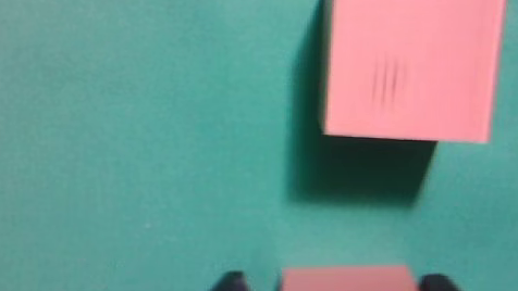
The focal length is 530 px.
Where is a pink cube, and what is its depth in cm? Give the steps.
Position in the image: (415, 25)
Endpoints: (326, 43), (498, 57)
Size in pixels = sqrt((498 - 326)^2 + (57 - 43)^2) = 173 px
True size: about 3.0 cm
Distance from the camera = focal length * true size / size in pixels = 530 * 3.0 / 173 = 9.2 cm
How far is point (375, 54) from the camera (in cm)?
9.3
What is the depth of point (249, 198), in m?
0.12
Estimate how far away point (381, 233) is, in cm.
12.9
